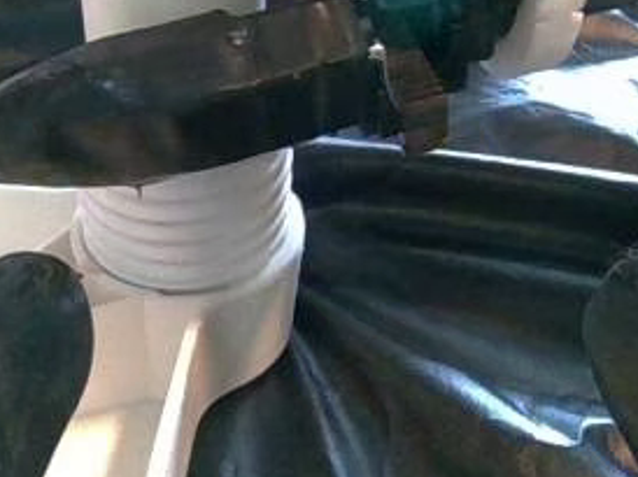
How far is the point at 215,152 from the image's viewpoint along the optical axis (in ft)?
0.518

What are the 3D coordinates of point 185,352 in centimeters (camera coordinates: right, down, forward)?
(-2.9, 2.5, 20.6)

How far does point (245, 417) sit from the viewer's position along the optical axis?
9.05 inches

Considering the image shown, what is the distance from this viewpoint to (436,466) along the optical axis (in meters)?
0.220

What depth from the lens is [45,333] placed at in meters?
0.088

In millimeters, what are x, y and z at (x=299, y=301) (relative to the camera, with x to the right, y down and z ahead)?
(-6, 17, 258)

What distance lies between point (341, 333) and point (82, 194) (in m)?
0.078

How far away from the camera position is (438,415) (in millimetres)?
230

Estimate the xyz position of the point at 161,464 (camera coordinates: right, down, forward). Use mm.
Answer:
(-30, 43, 183)

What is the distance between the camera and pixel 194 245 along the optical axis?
0.207 m

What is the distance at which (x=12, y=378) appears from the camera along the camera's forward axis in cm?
8.1

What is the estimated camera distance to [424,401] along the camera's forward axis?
9.16 inches

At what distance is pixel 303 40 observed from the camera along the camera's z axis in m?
0.160

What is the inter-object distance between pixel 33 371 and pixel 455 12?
0.116 meters
